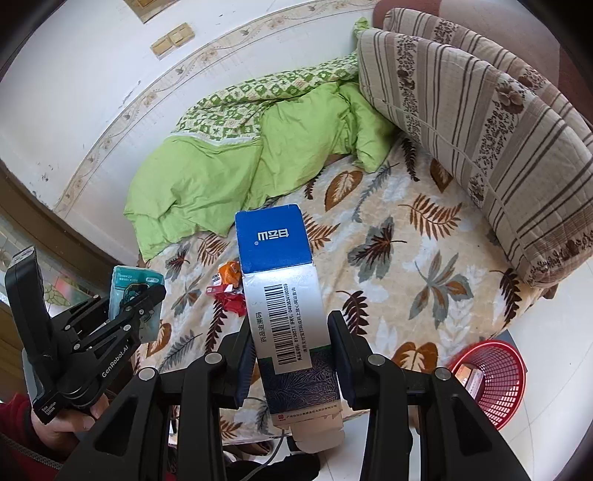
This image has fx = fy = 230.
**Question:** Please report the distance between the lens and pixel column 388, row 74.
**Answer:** 41.3 cm, roughly.

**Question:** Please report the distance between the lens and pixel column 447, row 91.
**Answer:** 29.3 cm, roughly.

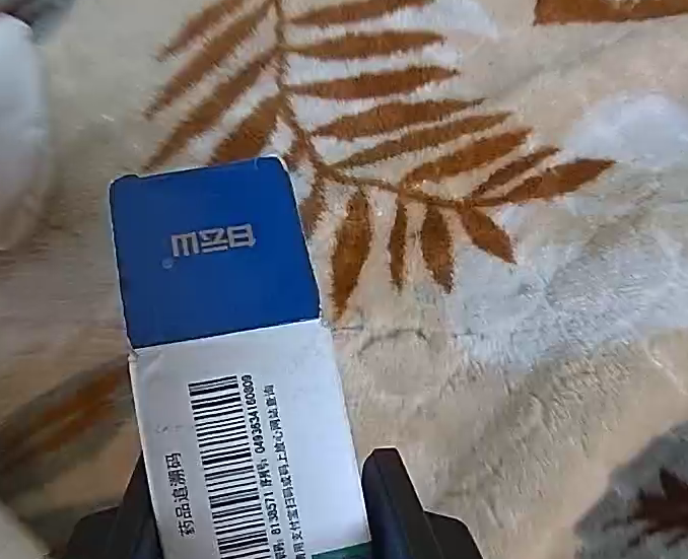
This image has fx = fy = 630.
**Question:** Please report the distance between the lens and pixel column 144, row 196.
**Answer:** 10.5 cm, roughly.

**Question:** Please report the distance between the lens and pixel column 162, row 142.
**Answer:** 18.8 cm, roughly.

